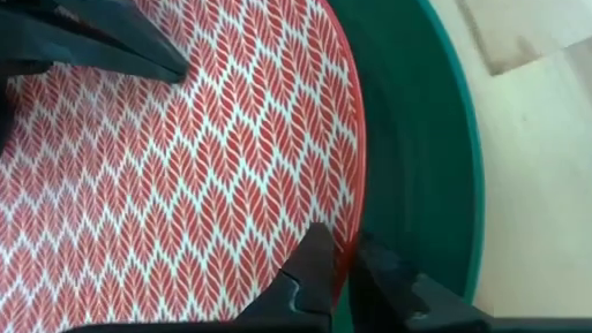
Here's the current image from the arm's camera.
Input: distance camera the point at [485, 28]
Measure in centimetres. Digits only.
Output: 13.8
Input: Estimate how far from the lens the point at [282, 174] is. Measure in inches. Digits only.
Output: 5.6
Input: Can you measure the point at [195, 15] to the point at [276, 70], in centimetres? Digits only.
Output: 4.7
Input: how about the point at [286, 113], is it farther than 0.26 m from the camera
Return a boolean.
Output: false
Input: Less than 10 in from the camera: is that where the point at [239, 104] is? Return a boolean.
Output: true
